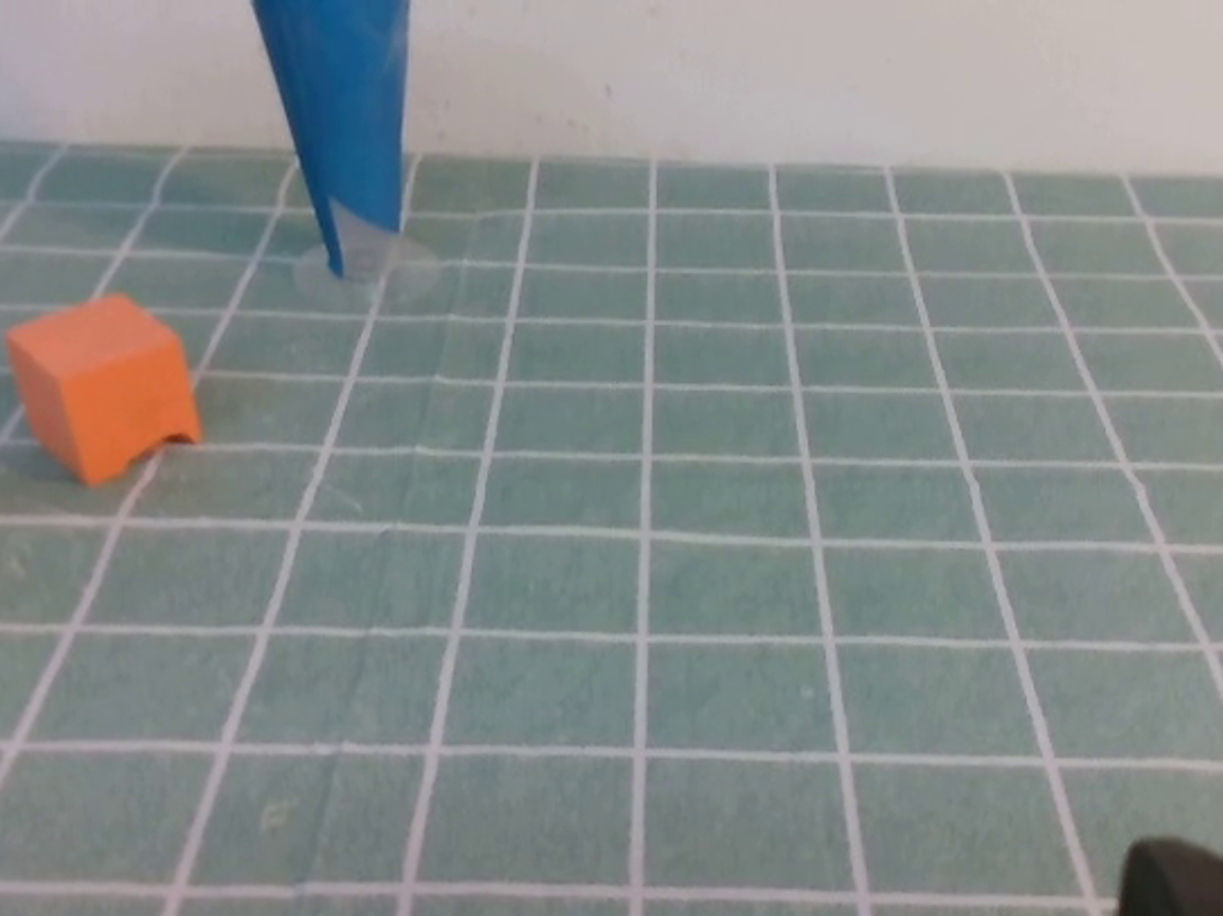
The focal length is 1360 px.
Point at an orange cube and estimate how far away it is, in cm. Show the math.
Location: (102, 377)
Opposite edges: (79, 305), (131, 461)
Span in the image = sqrt((131 - 79)**2 + (461 - 305)**2) = 164 px
Physical span ~ 4.9 cm
Distance from the camera = focal length * physical span / span in the image = 1360 * 4.9 / 164 = 40.6 cm
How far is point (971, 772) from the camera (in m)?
0.336
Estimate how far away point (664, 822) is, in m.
0.320
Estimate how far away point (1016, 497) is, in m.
0.424
